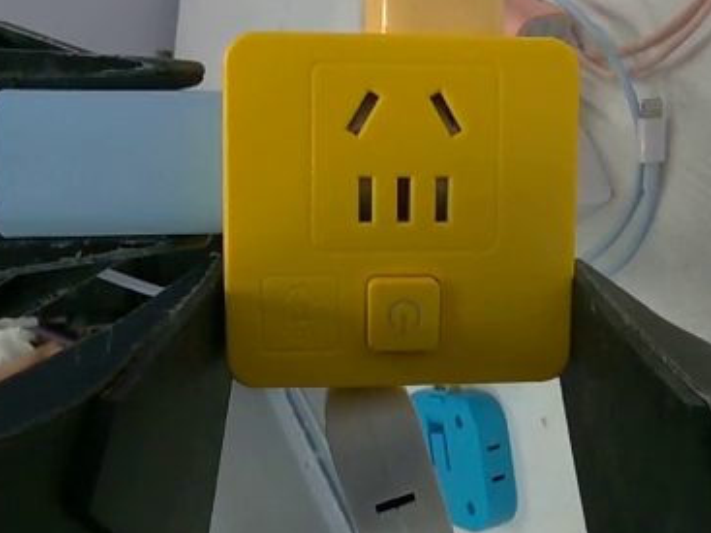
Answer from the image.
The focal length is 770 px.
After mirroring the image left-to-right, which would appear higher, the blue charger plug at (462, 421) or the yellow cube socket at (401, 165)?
the yellow cube socket

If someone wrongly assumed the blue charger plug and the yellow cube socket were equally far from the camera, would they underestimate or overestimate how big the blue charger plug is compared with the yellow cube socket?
underestimate

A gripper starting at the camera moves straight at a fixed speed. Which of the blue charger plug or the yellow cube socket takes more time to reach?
the blue charger plug

